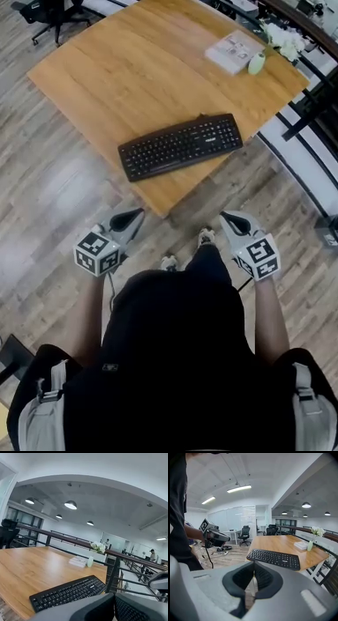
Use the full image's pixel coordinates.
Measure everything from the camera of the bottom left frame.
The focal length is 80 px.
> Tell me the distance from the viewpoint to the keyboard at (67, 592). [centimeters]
About 34.6 cm.
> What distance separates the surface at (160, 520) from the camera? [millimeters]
About 2967 mm.
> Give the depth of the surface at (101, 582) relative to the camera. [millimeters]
About 503 mm.
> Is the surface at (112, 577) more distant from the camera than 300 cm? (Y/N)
N.
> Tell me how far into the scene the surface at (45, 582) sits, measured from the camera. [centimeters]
About 43.4 cm.
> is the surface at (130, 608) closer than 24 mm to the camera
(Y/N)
N.
